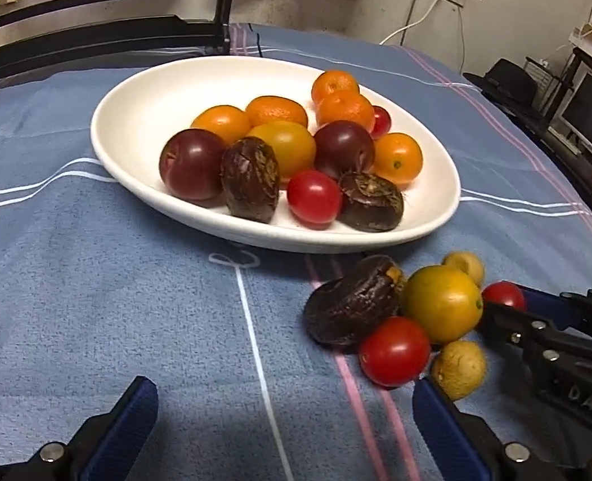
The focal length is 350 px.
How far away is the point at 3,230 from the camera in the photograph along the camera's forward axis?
0.150 meters

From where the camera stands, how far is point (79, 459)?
0.058 meters

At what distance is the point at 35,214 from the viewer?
161 millimetres

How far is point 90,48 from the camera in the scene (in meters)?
0.300

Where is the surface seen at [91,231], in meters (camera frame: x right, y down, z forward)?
(-0.109, -0.008, 0.163)

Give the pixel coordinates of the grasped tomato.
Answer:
(503,294)

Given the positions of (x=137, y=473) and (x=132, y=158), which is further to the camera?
(x=132, y=158)

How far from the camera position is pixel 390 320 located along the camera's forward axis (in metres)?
0.137

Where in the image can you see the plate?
[132,143]

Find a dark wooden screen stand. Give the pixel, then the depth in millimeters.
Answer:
(81, 31), 283 millimeters

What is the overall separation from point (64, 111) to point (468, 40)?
135.4 centimetres

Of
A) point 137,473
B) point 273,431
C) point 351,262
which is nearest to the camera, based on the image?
point 137,473

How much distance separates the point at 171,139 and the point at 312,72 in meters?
0.205

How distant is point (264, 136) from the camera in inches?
7.43

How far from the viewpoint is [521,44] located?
3.530 ft

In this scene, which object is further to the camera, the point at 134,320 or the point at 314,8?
the point at 314,8

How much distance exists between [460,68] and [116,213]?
4.573ft

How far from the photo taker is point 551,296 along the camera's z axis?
158 millimetres

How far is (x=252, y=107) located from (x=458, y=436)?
0.696 ft

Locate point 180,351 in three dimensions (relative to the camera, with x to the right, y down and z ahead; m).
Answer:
(-0.047, 0.044, 0.131)
